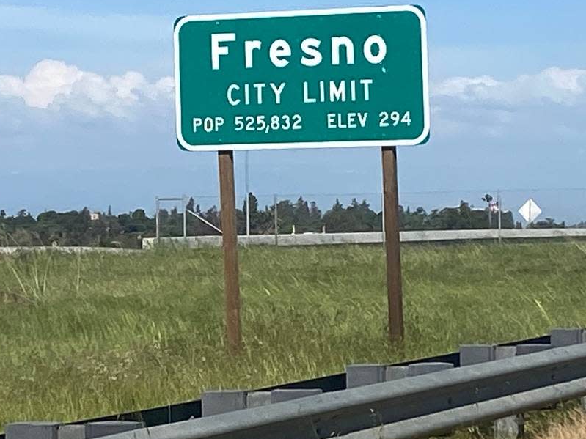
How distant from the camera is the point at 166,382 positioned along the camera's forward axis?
41.4 feet

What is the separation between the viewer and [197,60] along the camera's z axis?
50.8 feet

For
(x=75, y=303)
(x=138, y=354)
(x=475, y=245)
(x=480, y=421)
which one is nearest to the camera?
(x=480, y=421)

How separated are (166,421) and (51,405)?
3422mm

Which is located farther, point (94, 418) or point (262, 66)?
point (262, 66)

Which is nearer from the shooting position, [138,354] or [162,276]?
[138,354]

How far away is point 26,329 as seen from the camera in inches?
740

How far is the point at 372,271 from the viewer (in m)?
30.1

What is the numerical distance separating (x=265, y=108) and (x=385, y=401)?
24.9 feet

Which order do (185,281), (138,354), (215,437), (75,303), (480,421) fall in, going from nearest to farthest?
(215,437), (480,421), (138,354), (75,303), (185,281)

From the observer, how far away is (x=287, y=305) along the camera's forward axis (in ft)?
68.3

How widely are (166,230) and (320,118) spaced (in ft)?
161

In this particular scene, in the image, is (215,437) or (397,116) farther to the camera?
(397,116)

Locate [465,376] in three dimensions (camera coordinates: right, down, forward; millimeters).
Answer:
(991, 902, 8842)

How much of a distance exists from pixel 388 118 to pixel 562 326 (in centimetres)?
431

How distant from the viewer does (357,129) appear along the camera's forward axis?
50.1ft

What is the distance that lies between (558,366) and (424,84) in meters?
5.64

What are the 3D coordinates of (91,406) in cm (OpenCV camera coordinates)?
(-148, 137, 1135)

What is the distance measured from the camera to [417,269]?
32617 millimetres

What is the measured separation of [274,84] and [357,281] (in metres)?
11.7

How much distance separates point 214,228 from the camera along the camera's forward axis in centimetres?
6155

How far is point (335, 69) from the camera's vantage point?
15.3 metres

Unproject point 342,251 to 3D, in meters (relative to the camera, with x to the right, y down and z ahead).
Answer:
(1.30, 0.85, 40.72)
